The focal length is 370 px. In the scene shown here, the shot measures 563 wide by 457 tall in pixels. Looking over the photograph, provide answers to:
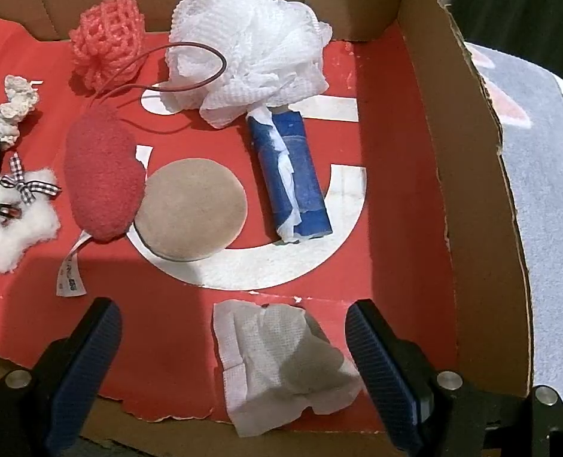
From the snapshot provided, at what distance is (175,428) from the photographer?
0.12 meters

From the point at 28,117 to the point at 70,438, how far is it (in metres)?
0.23

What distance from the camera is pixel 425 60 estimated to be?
181 mm

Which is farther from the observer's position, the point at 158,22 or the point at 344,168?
the point at 158,22

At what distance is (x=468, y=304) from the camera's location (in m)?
0.12

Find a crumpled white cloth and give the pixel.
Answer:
(279, 365)

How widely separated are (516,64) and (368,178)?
222 millimetres

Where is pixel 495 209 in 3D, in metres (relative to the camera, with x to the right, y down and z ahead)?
(0.075, -0.005, 0.114)

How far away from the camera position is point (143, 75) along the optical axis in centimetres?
22.4

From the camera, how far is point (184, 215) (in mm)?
170

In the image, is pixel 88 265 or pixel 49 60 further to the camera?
pixel 49 60

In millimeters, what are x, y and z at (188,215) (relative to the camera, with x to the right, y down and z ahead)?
(-44, -6, 170)

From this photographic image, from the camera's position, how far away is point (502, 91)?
0.24m

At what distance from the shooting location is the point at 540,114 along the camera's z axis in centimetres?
23.7

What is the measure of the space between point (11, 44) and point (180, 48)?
18.9 centimetres

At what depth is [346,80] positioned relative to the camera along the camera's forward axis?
23.2 cm

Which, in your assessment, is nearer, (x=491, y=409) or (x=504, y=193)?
(x=491, y=409)

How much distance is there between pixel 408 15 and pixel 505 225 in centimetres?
16.5
